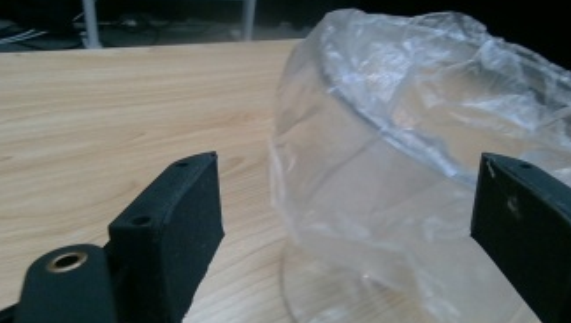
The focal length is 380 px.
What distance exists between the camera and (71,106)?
14.33 inches

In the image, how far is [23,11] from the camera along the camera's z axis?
5.702 feet

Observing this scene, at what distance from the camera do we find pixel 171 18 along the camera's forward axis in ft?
7.169

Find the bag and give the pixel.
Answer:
[464, 137]

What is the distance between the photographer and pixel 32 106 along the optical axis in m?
0.354

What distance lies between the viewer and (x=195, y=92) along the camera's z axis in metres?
0.424

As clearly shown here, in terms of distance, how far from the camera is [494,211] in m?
0.088

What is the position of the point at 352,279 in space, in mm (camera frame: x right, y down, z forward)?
(48, 85, 270)

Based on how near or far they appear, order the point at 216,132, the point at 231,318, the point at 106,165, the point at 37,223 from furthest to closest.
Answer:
the point at 216,132 > the point at 106,165 > the point at 37,223 > the point at 231,318

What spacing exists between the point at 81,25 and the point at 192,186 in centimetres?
202.5

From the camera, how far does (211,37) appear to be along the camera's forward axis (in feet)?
6.921

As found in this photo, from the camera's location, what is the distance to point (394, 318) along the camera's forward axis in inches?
9.91

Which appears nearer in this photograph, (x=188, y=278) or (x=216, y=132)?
(x=188, y=278)

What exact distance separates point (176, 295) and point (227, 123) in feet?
1.059

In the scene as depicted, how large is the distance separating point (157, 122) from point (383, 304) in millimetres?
258

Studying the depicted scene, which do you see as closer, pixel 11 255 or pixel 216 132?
pixel 11 255

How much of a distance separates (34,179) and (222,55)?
0.949 ft

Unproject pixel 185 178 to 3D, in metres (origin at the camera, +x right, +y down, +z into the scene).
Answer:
(-0.022, 0.004, 0.085)
